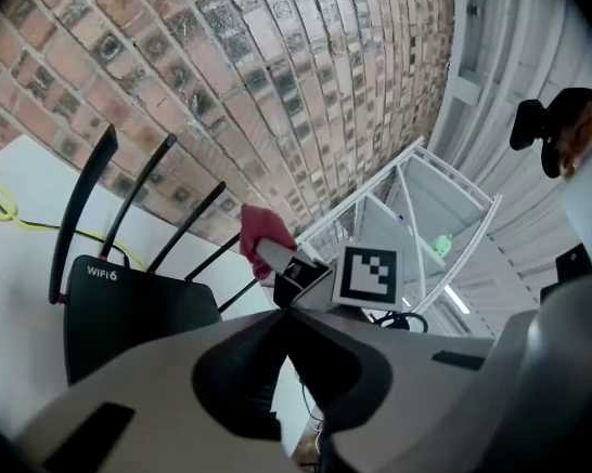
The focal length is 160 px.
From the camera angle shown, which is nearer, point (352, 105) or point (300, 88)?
point (300, 88)

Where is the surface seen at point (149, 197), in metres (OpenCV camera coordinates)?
(-0.354, -0.090, 0.304)

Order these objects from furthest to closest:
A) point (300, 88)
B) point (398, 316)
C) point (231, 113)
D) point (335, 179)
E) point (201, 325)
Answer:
point (335, 179) > point (300, 88) > point (231, 113) > point (201, 325) > point (398, 316)

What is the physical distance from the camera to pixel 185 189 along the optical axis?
355mm

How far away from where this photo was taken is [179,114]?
0.23 metres

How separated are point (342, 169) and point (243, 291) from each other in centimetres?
62.7

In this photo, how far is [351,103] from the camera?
0.43 metres

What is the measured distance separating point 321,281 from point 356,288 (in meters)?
0.03

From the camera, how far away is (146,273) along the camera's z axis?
19.7 cm

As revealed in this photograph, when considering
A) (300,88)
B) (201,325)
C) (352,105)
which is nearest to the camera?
(201,325)

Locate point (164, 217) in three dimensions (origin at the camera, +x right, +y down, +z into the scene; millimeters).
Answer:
(-356, -49, 365)

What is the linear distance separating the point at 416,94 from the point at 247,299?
3.973 feet

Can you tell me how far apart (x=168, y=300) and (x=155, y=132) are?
1.036 ft

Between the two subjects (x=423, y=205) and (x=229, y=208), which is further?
(x=423, y=205)

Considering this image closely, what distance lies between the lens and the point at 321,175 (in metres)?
0.63

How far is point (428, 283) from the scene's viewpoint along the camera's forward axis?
78.5 centimetres

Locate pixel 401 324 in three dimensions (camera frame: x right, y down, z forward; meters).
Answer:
(0.116, 0.097, 0.153)

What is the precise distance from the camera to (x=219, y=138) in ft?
1.03

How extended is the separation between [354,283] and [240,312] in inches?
15.58

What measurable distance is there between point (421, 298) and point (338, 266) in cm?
69.4

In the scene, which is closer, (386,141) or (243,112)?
(243,112)

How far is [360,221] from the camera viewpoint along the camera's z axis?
1190 millimetres

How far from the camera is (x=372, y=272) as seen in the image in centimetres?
14.7
